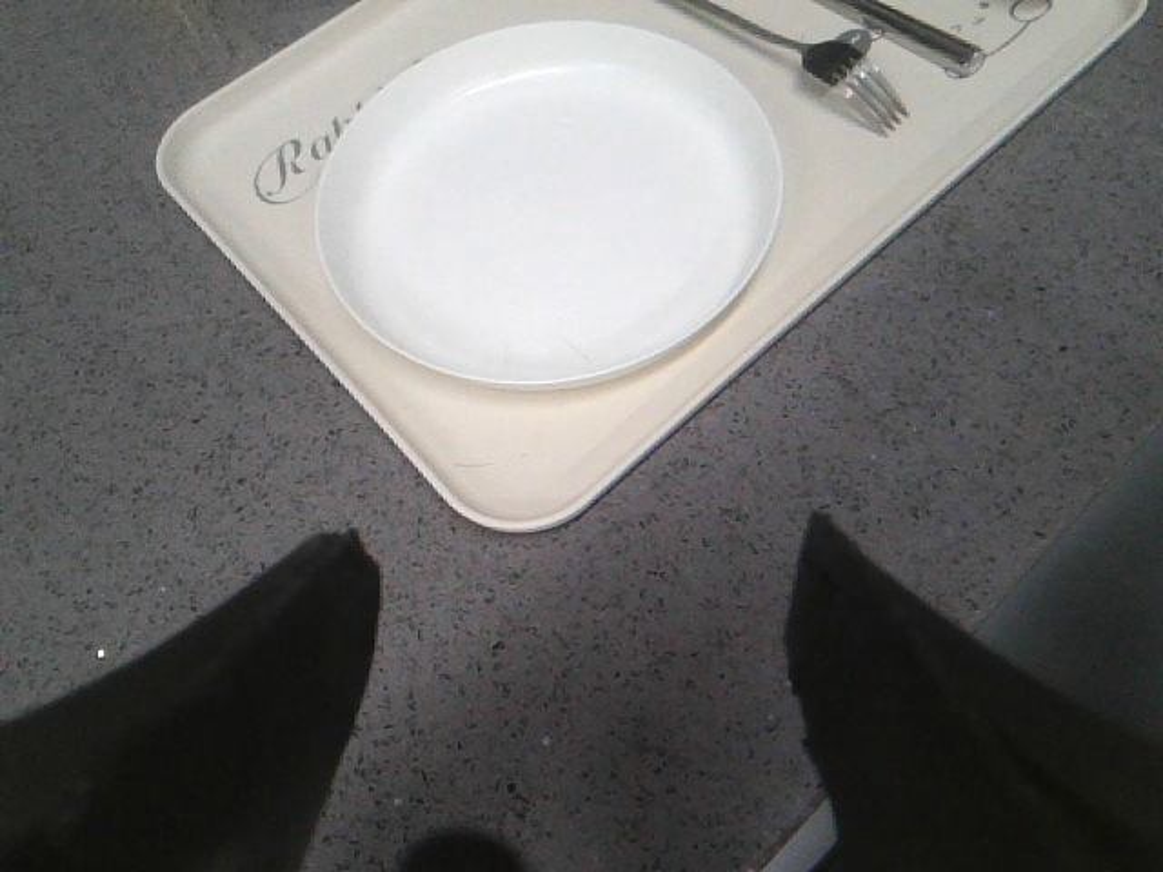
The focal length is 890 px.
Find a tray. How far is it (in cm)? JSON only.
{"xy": [518, 458], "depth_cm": 31.6}
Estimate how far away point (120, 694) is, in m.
0.07
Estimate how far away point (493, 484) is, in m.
0.31
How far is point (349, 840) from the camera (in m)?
0.26
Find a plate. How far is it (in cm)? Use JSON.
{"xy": [547, 204], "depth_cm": 36.8}
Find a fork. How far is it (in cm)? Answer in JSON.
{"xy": [838, 62], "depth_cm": 37.5}
